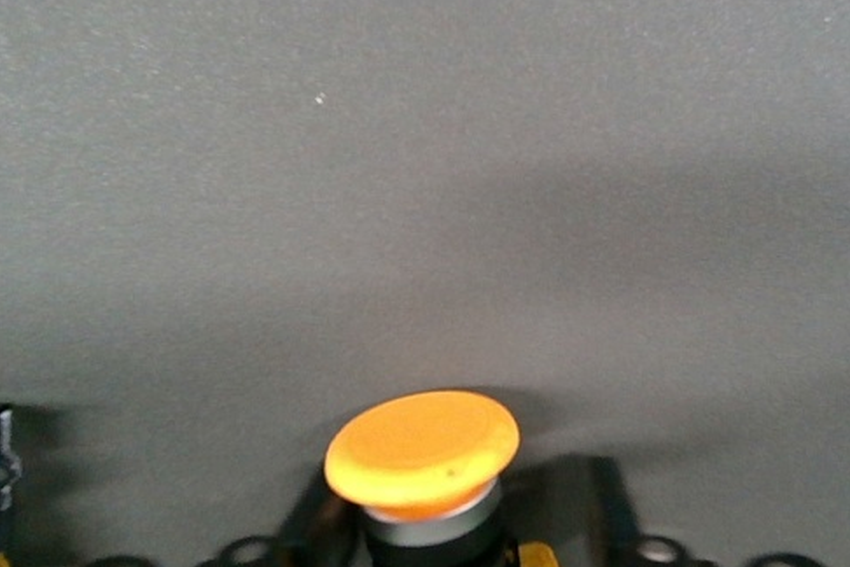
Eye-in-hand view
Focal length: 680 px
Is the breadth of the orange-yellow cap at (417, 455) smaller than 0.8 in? No
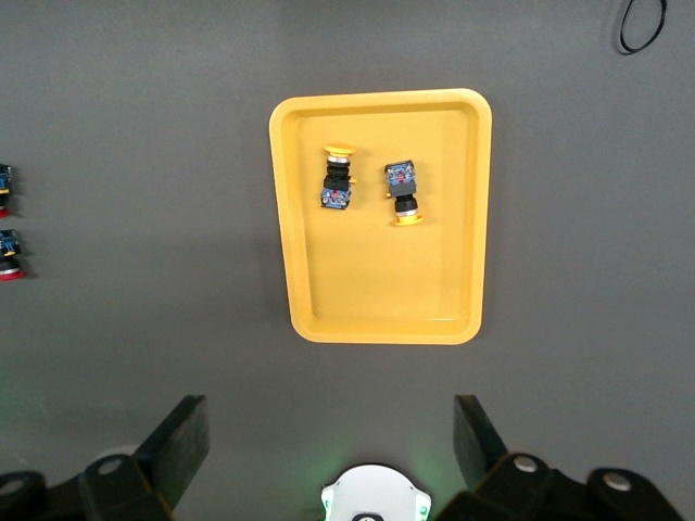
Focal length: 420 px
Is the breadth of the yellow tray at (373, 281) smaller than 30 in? Yes
